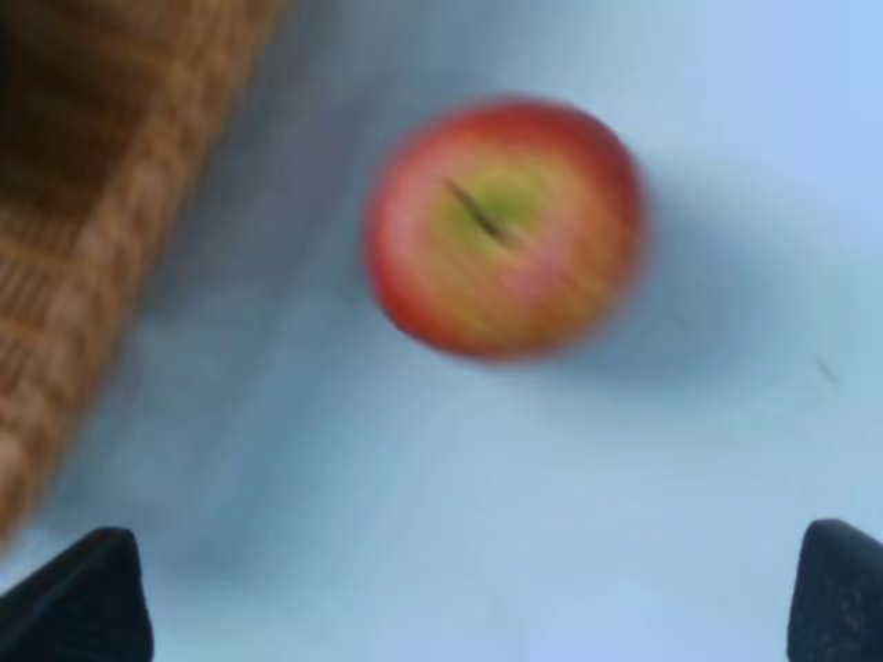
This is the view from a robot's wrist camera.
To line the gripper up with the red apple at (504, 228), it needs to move 0.7 in to the right.
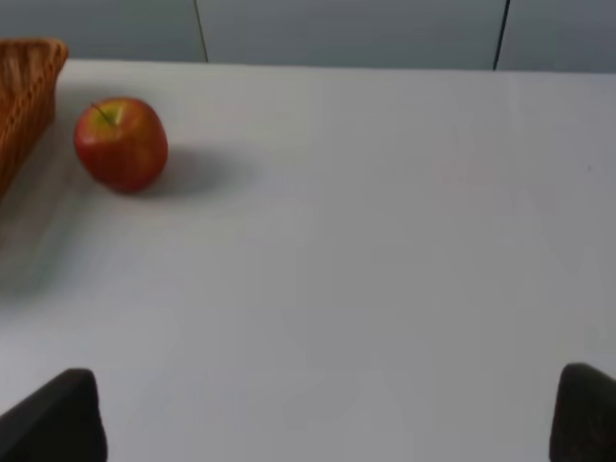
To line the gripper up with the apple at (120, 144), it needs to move 6.0 in to the left.
